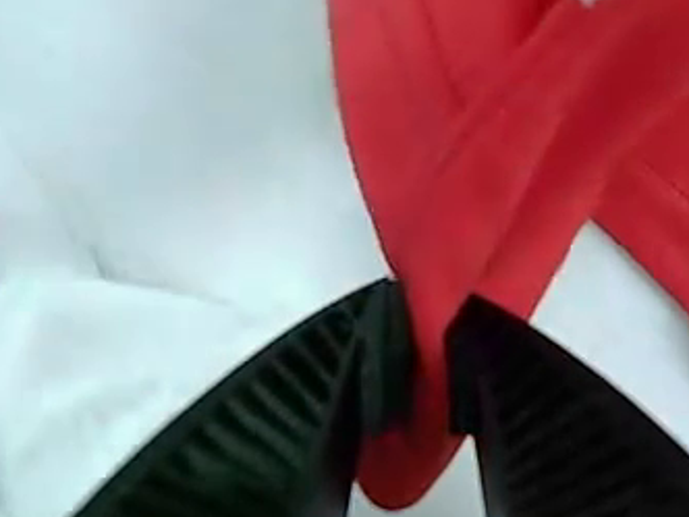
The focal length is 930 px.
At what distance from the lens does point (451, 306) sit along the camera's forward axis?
5.23 inches

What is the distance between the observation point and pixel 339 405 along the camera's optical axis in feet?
0.364

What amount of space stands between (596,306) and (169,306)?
0.331 ft

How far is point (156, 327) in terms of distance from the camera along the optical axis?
8.84 inches

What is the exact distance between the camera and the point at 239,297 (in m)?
0.238

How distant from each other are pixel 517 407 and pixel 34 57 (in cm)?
15.9

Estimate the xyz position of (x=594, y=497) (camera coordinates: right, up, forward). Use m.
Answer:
(0.024, -0.023, 0.091)

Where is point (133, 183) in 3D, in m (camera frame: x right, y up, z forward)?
(-0.049, 0.018, 0.230)

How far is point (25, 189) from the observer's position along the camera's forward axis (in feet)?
0.769

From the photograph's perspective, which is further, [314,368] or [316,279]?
[316,279]

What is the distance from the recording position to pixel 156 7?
211 millimetres

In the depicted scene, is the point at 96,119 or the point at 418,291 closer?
the point at 418,291

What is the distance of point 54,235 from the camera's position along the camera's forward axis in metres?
0.235

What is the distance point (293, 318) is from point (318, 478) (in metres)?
0.138

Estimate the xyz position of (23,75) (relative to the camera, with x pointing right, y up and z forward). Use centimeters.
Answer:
(-7.3, 4.2, 22.5)

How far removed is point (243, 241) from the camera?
9.10 inches

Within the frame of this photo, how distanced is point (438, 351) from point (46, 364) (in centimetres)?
11.2

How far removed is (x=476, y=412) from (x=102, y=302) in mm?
130

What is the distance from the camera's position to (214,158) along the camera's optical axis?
0.732 feet
